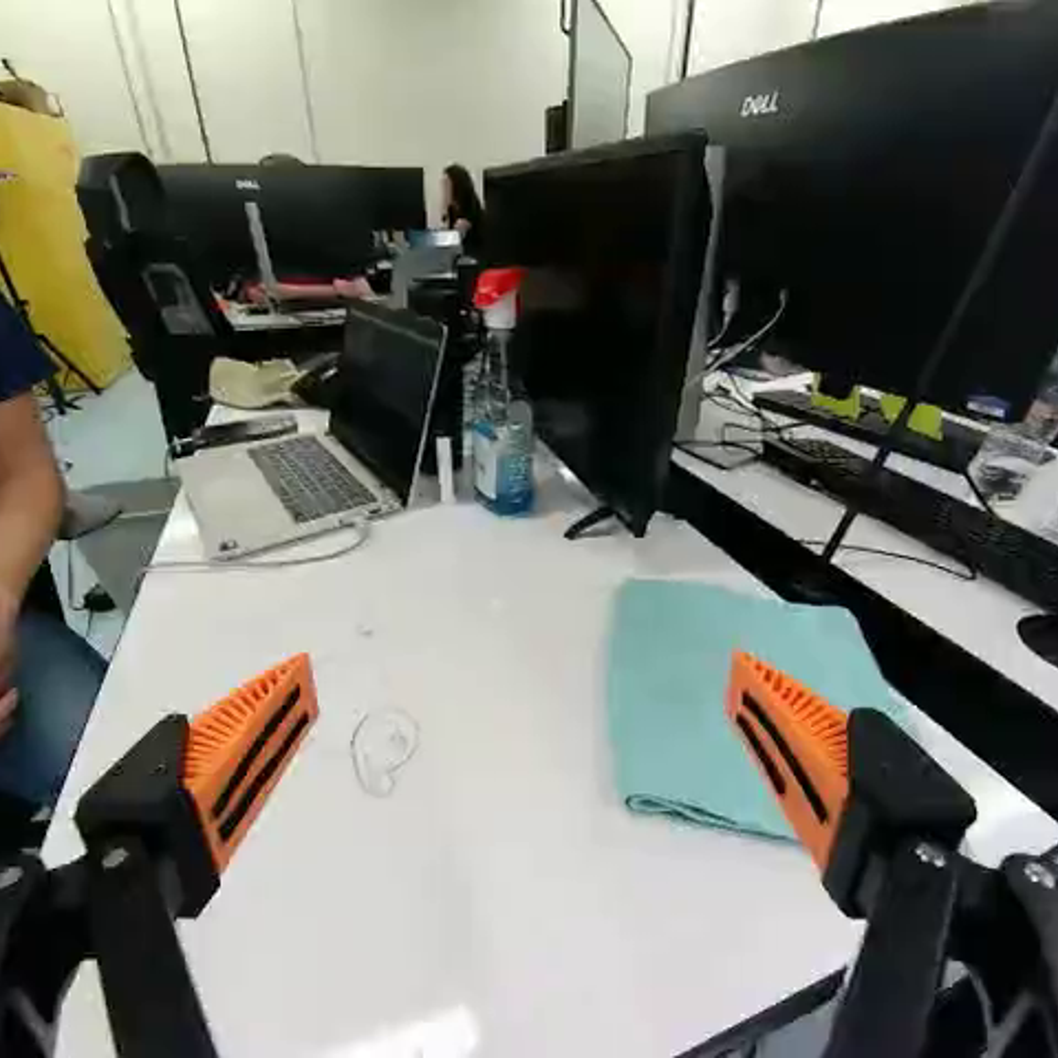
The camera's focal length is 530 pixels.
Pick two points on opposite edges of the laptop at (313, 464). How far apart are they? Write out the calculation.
Real span ≈ 34.4 cm
Opposite edges: (211, 558), (444, 345)
Apparent span = √((444 − 211)² + (558 − 345)²) = 316 px
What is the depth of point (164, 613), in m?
0.490
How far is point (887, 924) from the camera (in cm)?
9.2
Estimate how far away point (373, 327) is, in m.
0.731
